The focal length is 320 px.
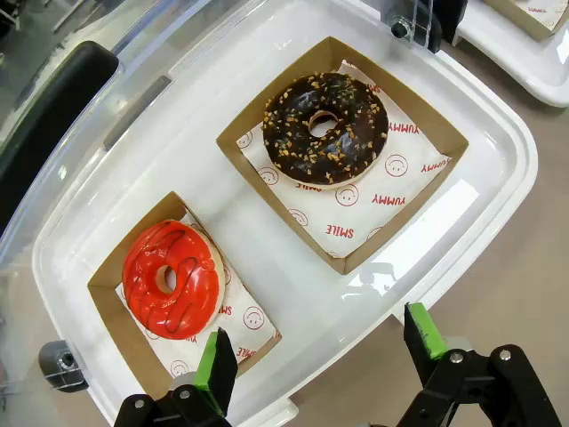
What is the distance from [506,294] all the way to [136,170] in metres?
0.338

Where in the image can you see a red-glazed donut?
(171, 278)

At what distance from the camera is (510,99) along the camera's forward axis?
0.800 feet

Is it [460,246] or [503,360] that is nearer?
[503,360]

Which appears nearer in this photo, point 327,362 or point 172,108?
point 327,362

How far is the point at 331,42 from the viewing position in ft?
0.792

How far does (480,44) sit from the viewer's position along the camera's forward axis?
0.829 feet

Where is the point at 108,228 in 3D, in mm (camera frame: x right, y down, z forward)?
(-151, 7, 262)

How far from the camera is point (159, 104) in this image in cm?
27.0

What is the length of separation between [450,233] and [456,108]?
0.348ft

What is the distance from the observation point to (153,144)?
26.7 centimetres

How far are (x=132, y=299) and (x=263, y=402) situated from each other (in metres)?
0.126

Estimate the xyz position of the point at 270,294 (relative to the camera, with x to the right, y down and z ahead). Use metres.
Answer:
(-0.005, 0.054, 0.234)

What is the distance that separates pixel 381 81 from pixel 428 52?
5.1 cm

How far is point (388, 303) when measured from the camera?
219 mm

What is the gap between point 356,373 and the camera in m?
0.222

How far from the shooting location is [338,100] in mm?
228

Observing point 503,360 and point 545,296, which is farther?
point 545,296
